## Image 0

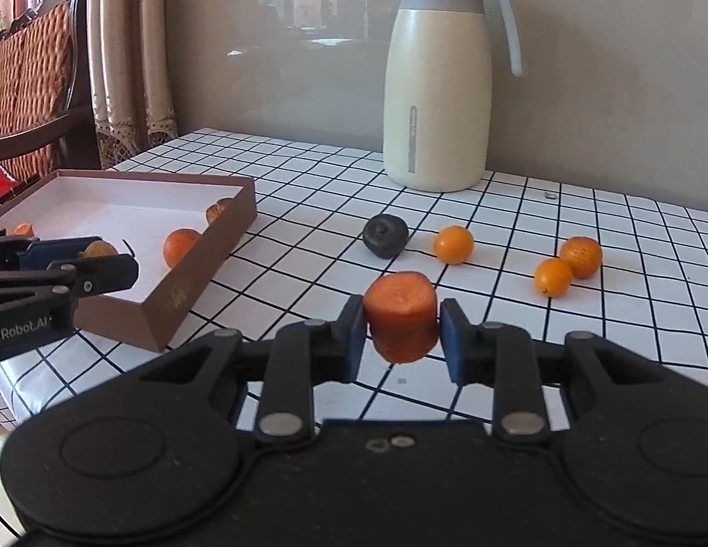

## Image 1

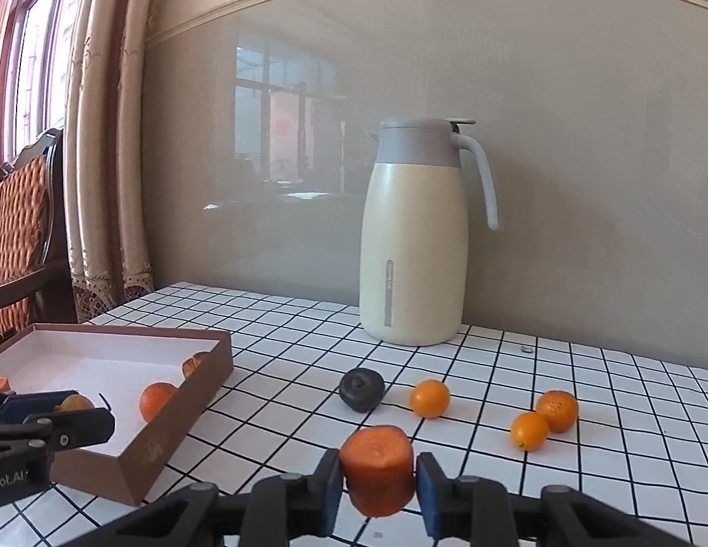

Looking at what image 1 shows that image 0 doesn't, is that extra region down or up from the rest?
up
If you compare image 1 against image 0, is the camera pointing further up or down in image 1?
up
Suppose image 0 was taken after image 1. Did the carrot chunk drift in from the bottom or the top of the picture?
the bottom
